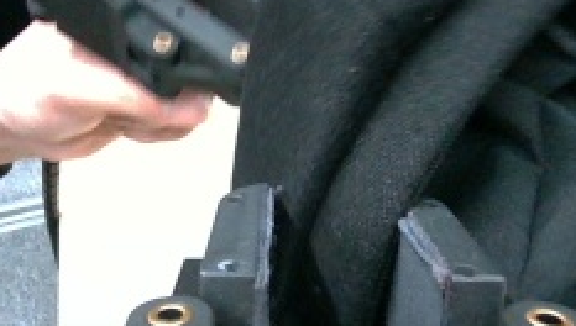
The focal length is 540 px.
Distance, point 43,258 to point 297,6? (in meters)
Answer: About 1.218 meters.
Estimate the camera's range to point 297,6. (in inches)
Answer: About 4.1 inches.
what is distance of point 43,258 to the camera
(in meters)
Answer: About 1.165 meters.
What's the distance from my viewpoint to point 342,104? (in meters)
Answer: About 0.090 meters.
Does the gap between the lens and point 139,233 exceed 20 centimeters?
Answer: Yes.
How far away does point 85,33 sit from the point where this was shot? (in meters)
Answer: About 0.171 meters.
